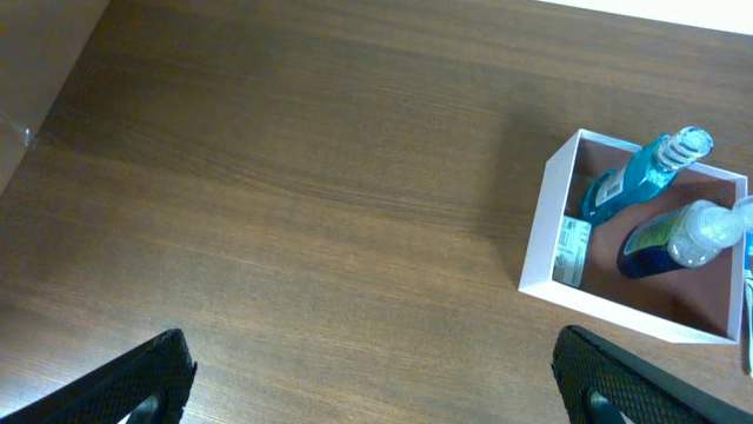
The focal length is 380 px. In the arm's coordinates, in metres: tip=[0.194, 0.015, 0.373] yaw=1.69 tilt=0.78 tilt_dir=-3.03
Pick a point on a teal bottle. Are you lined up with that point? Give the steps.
Teal bottle: at (628, 186)
Going straight down, the gripper lands at: (376, 343)
Offset right in the image ≈ 0.272 m
Offset up in the image ≈ 0.162 m
Image right, in the arm's axes = (cos(yaw), sin(yaw)) = (cos(1.69), sin(1.69)) = (-0.119, 0.993)
Image up, in the arm's axes = (-sin(yaw), cos(yaw)) = (-0.993, -0.119)
Move = offset right × image right + offset up × image up = 0.272 × (-0.119, 0.993) + 0.162 × (-0.993, -0.119) = (-0.193, 0.251) m
Goal = tip + move = (0.194, 0.015) + (-0.193, 0.251) = (0.001, 0.266) m
Distance to move = √((-0.193)² + 0.251²) = 0.317 m
Lined up (within 0.02 m)? 0.317 ≥ 0.02, so no
